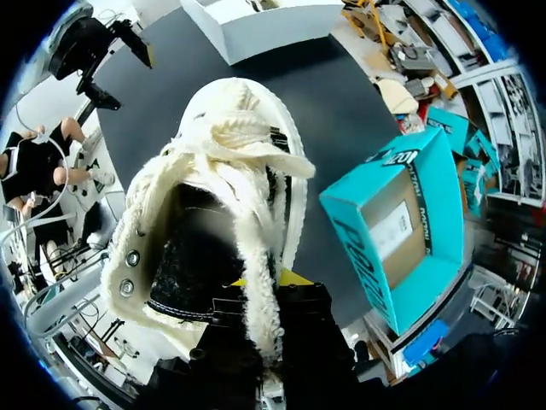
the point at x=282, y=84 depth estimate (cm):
33.4
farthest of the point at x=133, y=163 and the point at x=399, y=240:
point at x=399, y=240
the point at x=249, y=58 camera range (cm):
31.7
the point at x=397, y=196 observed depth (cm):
38.5
